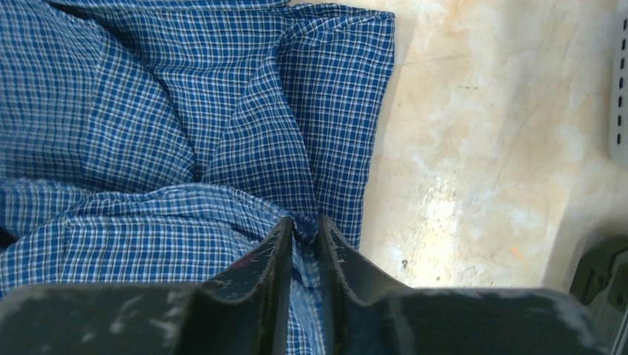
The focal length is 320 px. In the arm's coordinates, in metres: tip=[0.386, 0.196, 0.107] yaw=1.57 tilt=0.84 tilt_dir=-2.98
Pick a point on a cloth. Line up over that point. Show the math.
Cloth: at (190, 107)
Where the gripper would land: (326, 204)
Error right in the picture ~ -0.101 m
Error up in the picture ~ 0.069 m
Picture right, in the arm's axes = (cos(yaw), sin(yaw)) = (cos(1.57), sin(1.57)) = (0.001, 1.000)
Picture up, in the arm's axes = (-sin(yaw), cos(yaw)) = (-1.000, 0.001)
Move = error right * picture right + error up * picture up = -0.101 * (0.001, 1.000) + 0.069 * (-1.000, 0.001) = (-0.069, -0.101) m
Target = tip + move = (0.386, 0.196) + (-0.069, -0.101) = (0.317, 0.095) m
Length of the move = sqrt((-0.069)**2 + (-0.101)**2) = 0.122 m
Lined up already (within 0.02 m)? 0.122 >= 0.02, so no
